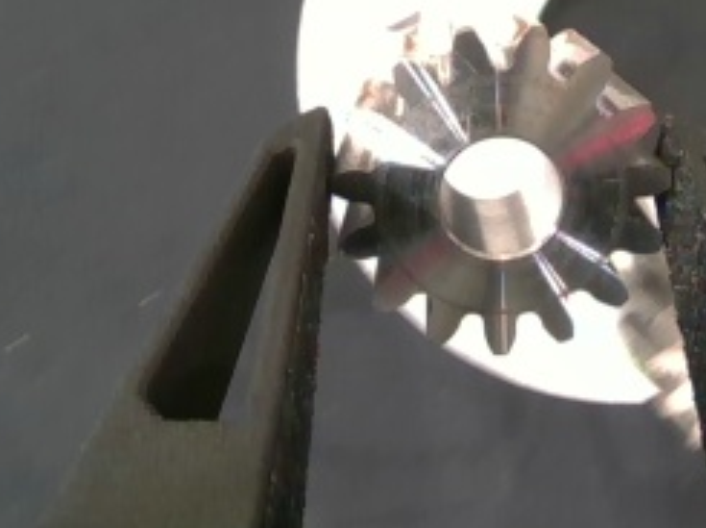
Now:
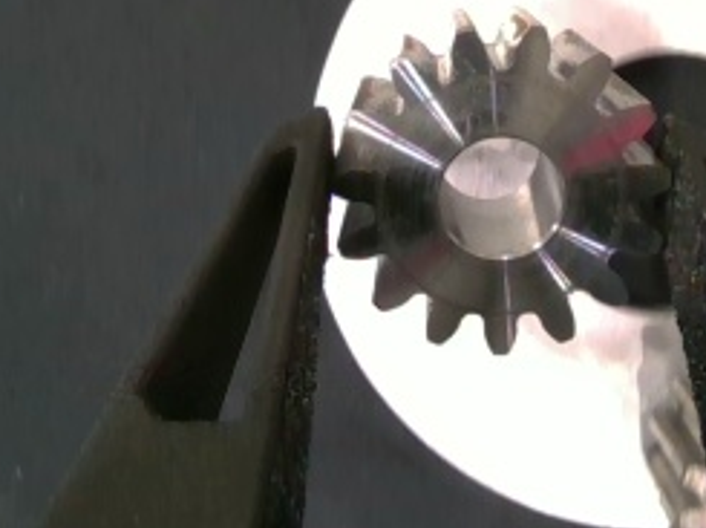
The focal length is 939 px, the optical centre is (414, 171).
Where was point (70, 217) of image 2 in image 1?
[73, 102]
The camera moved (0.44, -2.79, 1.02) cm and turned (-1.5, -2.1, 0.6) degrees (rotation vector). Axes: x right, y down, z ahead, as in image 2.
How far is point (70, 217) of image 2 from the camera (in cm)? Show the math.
Match in image 1: (73, 102)
Lens distortion: small
Without the rotation = (73, 102) rotated by (1.5, 2.1, -0.6) degrees = (110, 82)
Parallax in y = 82 - 217 = -135 px
Pixels from centre = 82 - 171 = -89 px
Depth = (focal length × move down - pixels from centre × move ahead) / parallax = (939 × (-2.79) - (-89) × 1.02) / (-135) = (-2619.81 - (-90.78)) / (-135) = -2529.03 / (-135) = 18.7 cm
